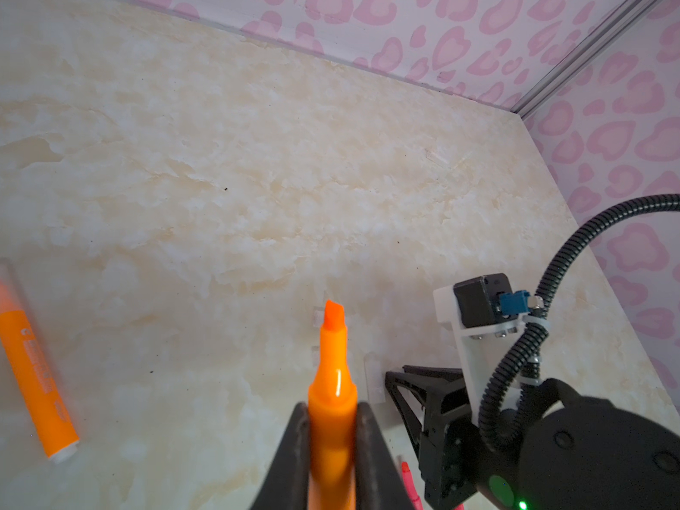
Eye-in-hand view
Work out how far the orange pen located at [332, 399] is from the camera's viewpoint. Say it as you would aloud. -> Eight centimetres
Which is closest to the camera between pixel [535, 344] and pixel [15, 42]? -> Pixel [535, 344]
How far away does pixel [208, 342] sit from the point where this was shot? Say it as you would aloud. -> Twenty-four centimetres
Please estimate how far pixel [208, 342] lies from the orange pen located at [332, 399]. Say it as you would aloud. -> Twenty centimetres
depth from camera for pixel [65, 227]
Say it as you would aloud. -> Twenty-three centimetres
What distance is pixel [131, 220] from the camera at? Say it as you would aloud. -> Twenty-five centimetres
Is the camera closer to pixel [469, 307] than to pixel [290, 251]? True or false? -> True
